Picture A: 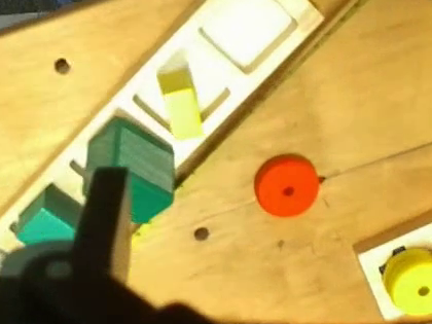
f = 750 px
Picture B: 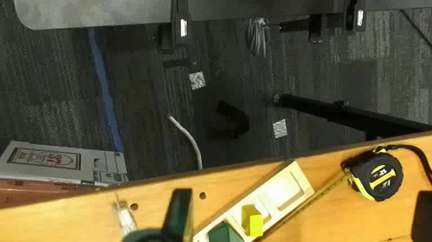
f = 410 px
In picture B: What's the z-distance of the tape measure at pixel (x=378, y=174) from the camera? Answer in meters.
0.502
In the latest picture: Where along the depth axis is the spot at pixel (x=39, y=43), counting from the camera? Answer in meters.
1.237
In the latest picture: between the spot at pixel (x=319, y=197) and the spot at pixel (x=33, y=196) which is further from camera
spot at pixel (x=33, y=196)
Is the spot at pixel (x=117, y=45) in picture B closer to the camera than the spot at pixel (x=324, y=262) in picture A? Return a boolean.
false
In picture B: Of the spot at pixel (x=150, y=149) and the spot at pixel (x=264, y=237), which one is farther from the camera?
spot at pixel (x=150, y=149)
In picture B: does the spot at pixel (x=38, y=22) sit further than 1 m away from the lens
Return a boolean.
false
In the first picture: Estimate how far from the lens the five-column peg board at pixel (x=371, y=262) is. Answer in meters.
0.476
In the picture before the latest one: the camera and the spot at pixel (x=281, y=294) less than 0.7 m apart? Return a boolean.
true
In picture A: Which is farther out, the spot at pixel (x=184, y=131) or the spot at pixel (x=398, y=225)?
spot at pixel (x=398, y=225)
